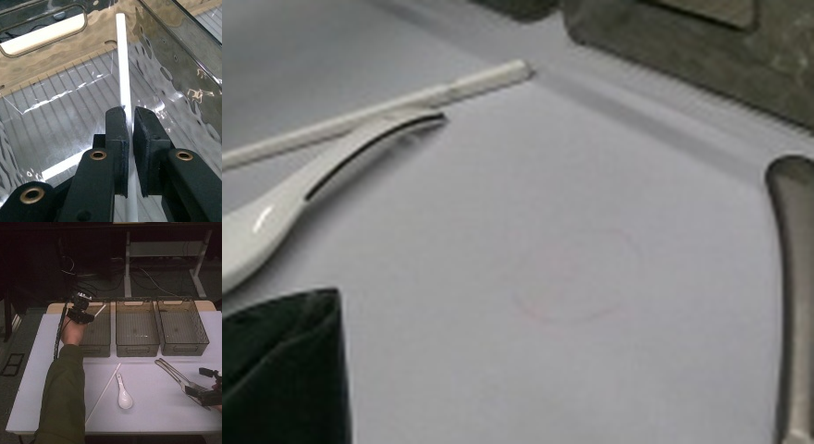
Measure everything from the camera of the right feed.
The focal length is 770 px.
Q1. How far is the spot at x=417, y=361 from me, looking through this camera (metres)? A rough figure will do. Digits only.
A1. 0.22

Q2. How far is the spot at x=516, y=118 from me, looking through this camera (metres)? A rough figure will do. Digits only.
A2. 0.30

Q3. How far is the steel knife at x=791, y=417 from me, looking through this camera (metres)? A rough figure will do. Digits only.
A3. 0.17

